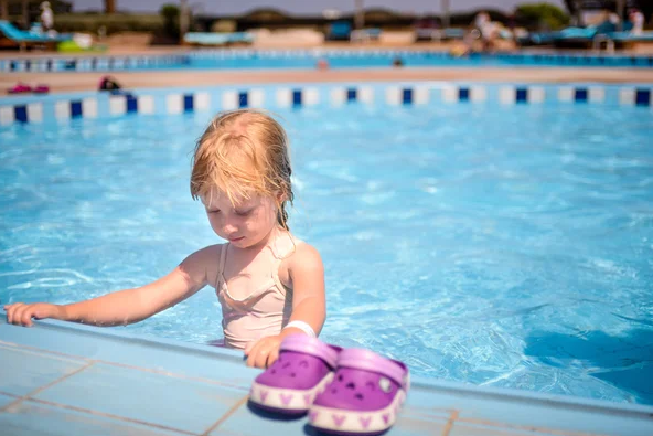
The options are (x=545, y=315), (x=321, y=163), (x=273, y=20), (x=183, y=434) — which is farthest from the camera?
(x=273, y=20)

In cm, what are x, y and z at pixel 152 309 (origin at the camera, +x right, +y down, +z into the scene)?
(-58, 30, 225)

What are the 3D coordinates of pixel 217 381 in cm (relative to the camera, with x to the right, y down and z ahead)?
(-25, 38, 158)

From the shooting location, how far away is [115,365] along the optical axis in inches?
65.2

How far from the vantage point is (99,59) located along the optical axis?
758 inches

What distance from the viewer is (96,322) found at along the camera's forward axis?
7.09 feet

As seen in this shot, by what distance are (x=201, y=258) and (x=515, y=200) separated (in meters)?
3.91

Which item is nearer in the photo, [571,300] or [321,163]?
[571,300]

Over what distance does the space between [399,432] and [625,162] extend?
255 inches

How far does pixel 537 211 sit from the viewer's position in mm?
5293

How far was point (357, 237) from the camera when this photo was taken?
478 cm

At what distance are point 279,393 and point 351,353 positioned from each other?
0.59 ft

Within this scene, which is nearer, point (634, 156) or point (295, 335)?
point (295, 335)

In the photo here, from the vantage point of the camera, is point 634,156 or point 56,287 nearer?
point 56,287

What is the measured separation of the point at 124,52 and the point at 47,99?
1996 centimetres

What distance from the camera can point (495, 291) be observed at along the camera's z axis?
12.2 feet

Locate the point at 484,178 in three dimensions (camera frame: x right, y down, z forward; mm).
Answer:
(1513, -380, 6461)

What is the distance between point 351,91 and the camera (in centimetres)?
1109

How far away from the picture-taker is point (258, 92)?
10392 mm

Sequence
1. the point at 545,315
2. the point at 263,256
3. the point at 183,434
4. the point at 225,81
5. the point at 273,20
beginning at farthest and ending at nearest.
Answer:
the point at 273,20 > the point at 225,81 > the point at 545,315 > the point at 263,256 > the point at 183,434

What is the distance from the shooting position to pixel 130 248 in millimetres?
4484

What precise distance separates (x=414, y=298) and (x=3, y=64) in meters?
15.2

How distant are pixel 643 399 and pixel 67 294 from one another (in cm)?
292
